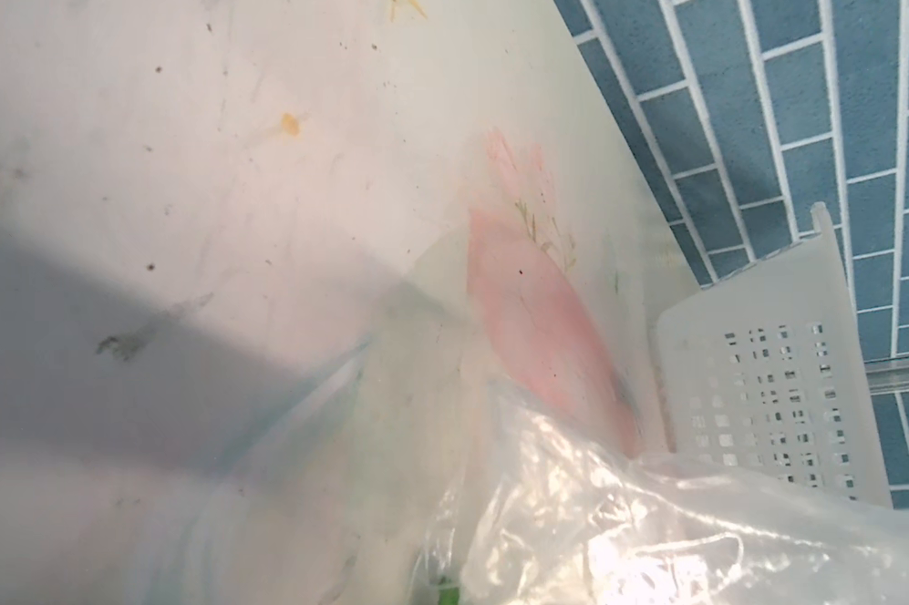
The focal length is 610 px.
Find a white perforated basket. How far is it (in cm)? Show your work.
Location: (759, 343)
Opposite edges: (663, 391), (860, 353)
Apparent size = sqrt((860 - 663)^2 + (391 - 353)^2) = 201 px
Physical size: about 10.6 cm
Depth = focal length * physical size / apparent size = 610 * 10.6 / 201 = 32.2 cm
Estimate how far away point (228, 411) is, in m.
0.108
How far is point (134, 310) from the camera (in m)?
0.096
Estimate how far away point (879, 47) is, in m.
0.373
